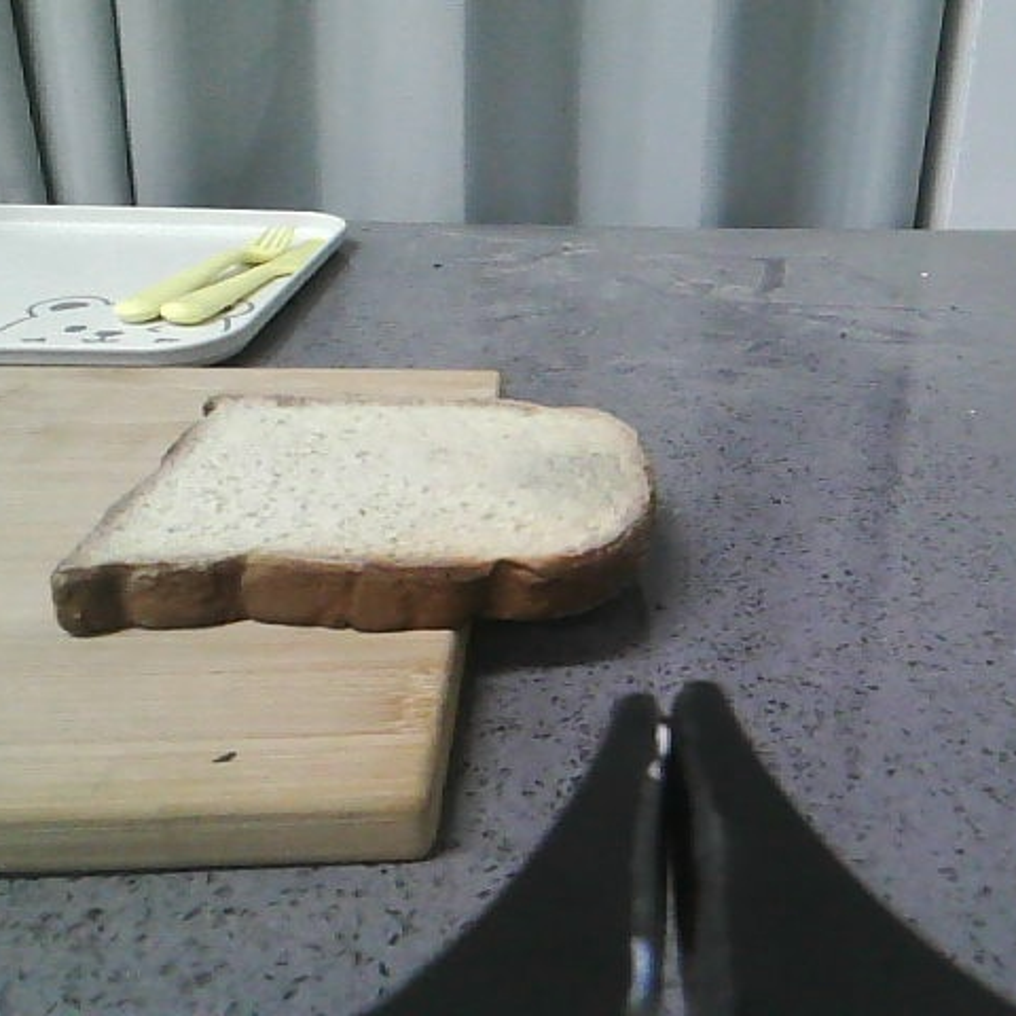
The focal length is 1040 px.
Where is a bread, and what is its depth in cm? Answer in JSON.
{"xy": [373, 515], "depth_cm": 27.0}
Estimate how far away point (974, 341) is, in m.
0.523
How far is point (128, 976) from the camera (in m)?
0.184
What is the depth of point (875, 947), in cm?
6.6
